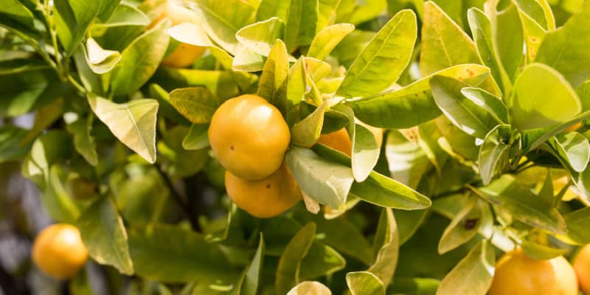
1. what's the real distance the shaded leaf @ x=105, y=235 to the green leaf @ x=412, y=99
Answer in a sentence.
A string stretched from the shaded leaf @ x=105, y=235 to the green leaf @ x=412, y=99 would measure 208 millimetres.
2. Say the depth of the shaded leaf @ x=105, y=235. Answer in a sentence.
The depth of the shaded leaf @ x=105, y=235 is 529 millimetres.
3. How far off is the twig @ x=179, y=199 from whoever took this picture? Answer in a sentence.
The distance between the lens and the twig @ x=179, y=199 is 646 millimetres.
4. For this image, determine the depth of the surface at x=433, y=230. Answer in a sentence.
From the viewpoint of this photo, the surface at x=433, y=230 is 578 millimetres away.
